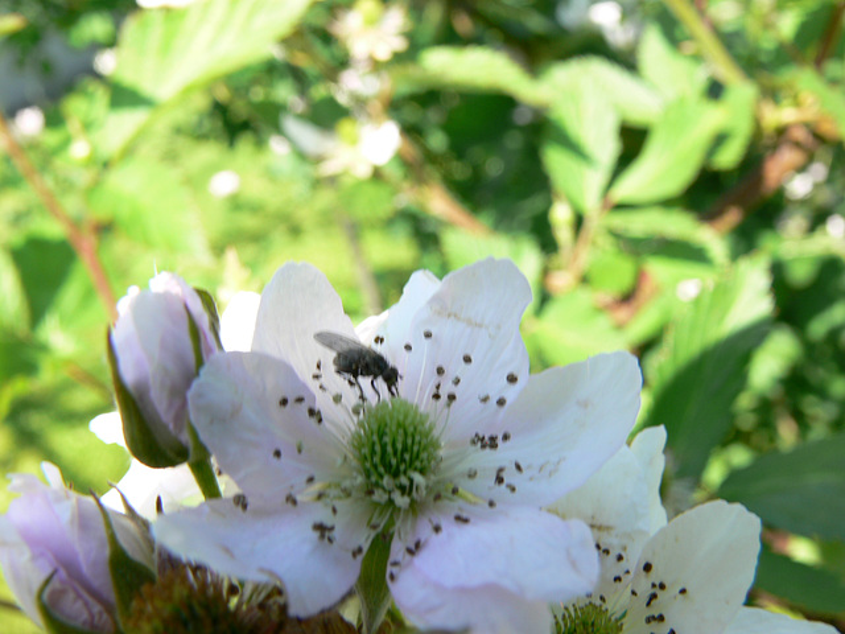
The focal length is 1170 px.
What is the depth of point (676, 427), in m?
0.12
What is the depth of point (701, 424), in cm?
11.6
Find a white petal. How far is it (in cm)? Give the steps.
Position in the image: (270, 547)
Edges: (156, 523), (357, 568)
Size in pixels = sqrt((357 - 156)^2 + (568 - 523)^2) = 206 px
Real size ≈ 1.3 cm
Distance = focal length * real size / size in pixels = 1170 * 1.3 / 206 = 7.4 cm
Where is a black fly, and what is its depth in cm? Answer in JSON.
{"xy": [359, 362], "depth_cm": 7.9}
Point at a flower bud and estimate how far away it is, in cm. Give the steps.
Position in the image: (160, 365)
Edges: (149, 465), (169, 274)
Size in pixels = sqrt((169 - 149)^2 + (465 - 274)^2) = 192 px
Real size ≈ 1.2 cm
Distance = focal length * real size / size in pixels = 1170 * 1.2 / 192 = 7.3 cm
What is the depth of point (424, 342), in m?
0.09
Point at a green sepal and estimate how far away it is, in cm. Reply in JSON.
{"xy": [140, 428], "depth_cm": 7.4}
